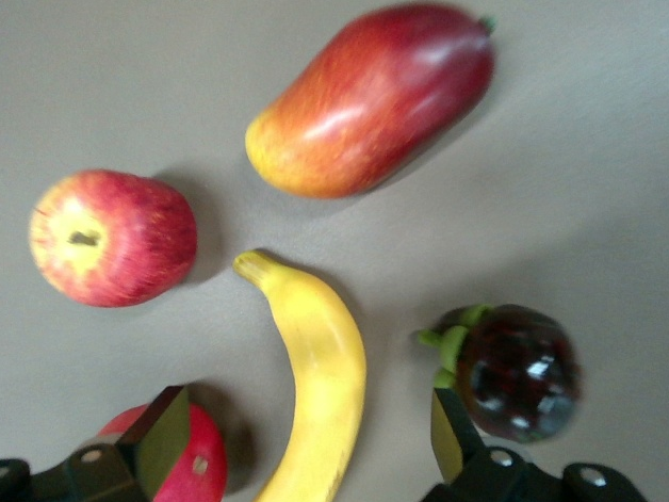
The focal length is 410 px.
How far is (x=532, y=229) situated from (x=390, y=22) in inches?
4.93

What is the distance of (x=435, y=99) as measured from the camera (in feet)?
0.57

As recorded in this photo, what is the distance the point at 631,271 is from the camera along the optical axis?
211 millimetres

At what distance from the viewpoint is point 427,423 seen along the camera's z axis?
0.23 metres

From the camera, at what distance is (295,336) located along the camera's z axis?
0.21m

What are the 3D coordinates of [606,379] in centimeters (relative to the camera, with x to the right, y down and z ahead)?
(14.5, 6.9, 21.7)

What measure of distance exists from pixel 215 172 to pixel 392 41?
12.7 centimetres

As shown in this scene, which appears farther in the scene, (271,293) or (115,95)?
(115,95)

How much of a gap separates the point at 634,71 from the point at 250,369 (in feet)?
0.86

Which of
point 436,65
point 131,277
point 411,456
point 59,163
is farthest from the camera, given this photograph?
point 59,163

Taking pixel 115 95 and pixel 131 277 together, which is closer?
pixel 131 277

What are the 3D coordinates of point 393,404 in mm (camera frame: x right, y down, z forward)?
(34, 89, 238)

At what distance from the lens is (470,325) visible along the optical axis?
20.1 cm

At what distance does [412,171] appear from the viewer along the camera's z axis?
8.88 inches

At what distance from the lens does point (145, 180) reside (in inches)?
8.22

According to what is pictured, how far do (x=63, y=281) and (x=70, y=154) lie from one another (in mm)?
107

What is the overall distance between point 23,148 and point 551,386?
1.085 ft

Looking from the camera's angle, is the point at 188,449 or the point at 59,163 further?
the point at 59,163

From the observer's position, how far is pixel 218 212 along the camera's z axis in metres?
0.25

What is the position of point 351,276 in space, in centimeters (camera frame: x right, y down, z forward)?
(0.9, 1.5, 23.6)

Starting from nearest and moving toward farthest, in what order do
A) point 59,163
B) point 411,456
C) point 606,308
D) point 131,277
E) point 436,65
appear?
point 436,65 < point 131,277 < point 606,308 < point 411,456 < point 59,163

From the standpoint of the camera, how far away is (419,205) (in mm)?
226

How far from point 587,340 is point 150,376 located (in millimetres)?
259
